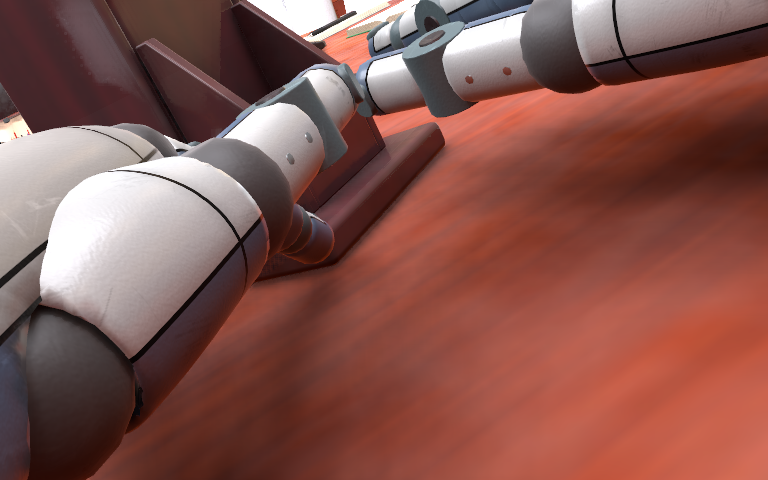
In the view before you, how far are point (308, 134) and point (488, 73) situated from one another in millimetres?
48

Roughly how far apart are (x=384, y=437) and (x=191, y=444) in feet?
0.18

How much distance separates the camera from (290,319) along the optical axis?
203 mm

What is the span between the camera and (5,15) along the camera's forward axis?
25.3cm

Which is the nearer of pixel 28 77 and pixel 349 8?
pixel 28 77

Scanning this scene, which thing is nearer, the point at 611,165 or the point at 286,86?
the point at 286,86

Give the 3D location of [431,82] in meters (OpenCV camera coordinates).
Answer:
(0.011, -0.037, 0.172)

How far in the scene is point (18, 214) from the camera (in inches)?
3.30

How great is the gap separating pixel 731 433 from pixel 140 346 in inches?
3.02

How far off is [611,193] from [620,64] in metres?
0.05

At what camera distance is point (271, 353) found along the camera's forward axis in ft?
0.62

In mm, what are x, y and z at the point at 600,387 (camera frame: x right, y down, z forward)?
(35, 24, 117)

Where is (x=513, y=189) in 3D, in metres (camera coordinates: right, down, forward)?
(0.039, -0.015, 0.218)

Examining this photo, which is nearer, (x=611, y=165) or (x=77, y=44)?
(x=611, y=165)

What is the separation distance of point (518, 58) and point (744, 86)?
0.09 m

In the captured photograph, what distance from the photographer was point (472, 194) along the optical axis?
230mm

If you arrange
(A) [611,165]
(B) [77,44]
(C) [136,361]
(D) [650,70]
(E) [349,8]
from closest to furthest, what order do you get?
(C) [136,361]
(D) [650,70]
(A) [611,165]
(B) [77,44]
(E) [349,8]

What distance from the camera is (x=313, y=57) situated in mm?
277

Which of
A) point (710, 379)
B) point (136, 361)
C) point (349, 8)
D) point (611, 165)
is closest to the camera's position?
point (136, 361)

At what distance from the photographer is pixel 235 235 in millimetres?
103

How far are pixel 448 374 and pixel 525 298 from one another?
0.085 feet

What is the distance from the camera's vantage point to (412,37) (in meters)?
0.21

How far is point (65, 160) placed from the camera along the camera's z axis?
0.10 meters
